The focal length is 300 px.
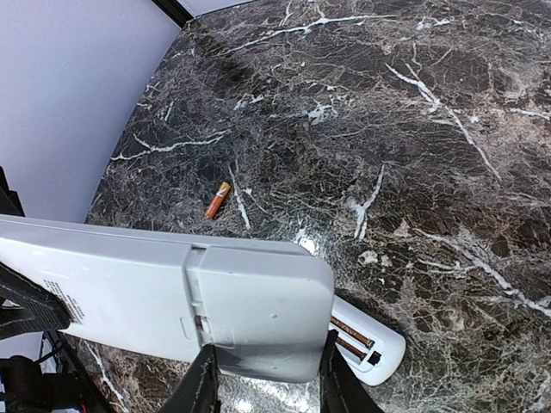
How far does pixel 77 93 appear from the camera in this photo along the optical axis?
454 millimetres

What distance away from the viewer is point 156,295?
80mm

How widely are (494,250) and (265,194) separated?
0.722 feet

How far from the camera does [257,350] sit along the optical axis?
8.6cm

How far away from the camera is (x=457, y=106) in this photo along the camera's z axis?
0.226 metres

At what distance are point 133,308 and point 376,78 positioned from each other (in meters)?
0.301

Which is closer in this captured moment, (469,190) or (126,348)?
(126,348)

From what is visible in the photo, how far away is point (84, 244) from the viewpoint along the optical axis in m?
0.079

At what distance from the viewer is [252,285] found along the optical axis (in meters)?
0.074

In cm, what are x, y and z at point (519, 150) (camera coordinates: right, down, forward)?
(21.7, -4.9, 18.6)

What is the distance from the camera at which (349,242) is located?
9.58 inches

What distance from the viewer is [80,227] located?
86 millimetres

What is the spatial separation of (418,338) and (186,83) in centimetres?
47.5

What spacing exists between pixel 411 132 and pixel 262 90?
0.193m

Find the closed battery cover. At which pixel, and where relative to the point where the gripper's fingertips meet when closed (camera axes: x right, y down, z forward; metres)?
(258,306), offset (-0.003, -0.025, -0.017)

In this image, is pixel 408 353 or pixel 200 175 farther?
pixel 200 175

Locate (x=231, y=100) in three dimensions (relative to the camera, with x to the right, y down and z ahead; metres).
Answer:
(-0.048, -0.143, 0.376)

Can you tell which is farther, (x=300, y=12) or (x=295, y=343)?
(x=300, y=12)
